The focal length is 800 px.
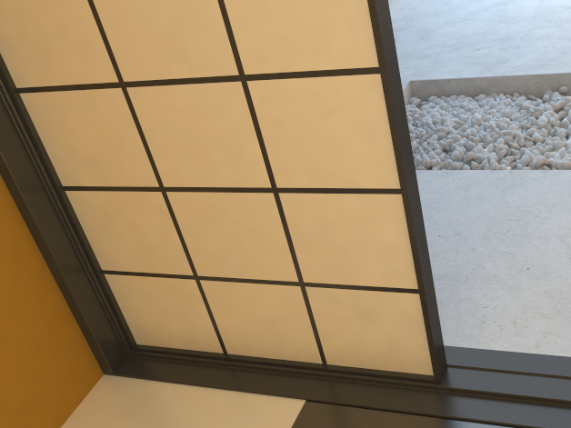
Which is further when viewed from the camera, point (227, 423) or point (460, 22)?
point (460, 22)

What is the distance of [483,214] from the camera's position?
2.77 meters

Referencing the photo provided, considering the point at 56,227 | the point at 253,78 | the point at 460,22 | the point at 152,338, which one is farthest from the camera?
the point at 460,22

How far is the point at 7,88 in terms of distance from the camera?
1936 millimetres

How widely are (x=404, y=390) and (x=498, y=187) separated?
47.3 inches

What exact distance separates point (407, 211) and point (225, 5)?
533mm

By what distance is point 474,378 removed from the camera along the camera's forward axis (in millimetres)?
1887

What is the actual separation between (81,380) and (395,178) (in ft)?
3.60

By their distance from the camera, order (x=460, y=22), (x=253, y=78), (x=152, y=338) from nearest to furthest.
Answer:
(x=253, y=78)
(x=152, y=338)
(x=460, y=22)

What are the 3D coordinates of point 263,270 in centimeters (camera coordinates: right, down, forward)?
(-5, 14, 195)

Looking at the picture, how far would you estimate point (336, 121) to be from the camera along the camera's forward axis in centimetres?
163

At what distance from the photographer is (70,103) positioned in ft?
6.24

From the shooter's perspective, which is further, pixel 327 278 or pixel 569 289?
pixel 569 289

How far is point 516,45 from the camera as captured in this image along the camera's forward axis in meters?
3.80

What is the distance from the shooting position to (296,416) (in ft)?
6.39

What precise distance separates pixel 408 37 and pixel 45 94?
105 inches

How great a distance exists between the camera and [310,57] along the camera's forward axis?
1582 mm

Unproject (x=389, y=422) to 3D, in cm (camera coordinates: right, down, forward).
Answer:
(25, 49, 185)

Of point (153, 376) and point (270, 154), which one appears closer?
point (270, 154)

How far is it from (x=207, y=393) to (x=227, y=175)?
0.63 metres

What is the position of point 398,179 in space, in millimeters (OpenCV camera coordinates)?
(231, -70, 1648)

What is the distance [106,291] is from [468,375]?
1001 millimetres

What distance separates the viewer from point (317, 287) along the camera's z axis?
1908 mm
